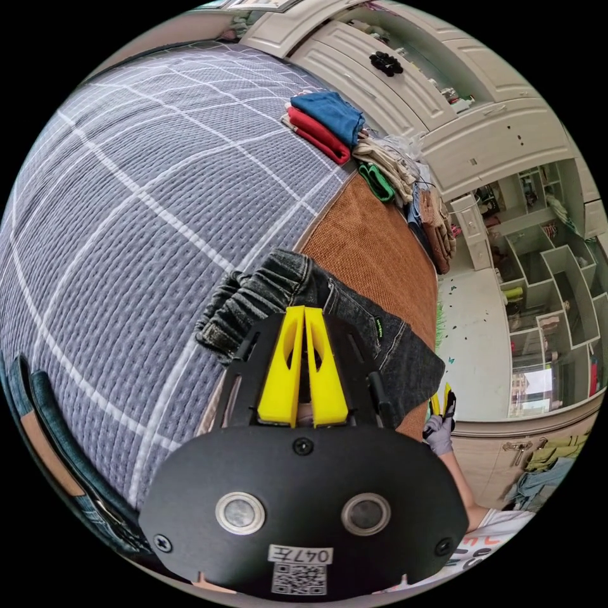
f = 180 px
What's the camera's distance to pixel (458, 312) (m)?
around 1.81 m
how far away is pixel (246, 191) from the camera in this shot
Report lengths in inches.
around 12 in
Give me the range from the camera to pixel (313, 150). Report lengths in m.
around 0.49 m
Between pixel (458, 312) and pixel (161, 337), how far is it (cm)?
around 272 cm
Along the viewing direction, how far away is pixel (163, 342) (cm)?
around 19 cm
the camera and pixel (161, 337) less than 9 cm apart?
no
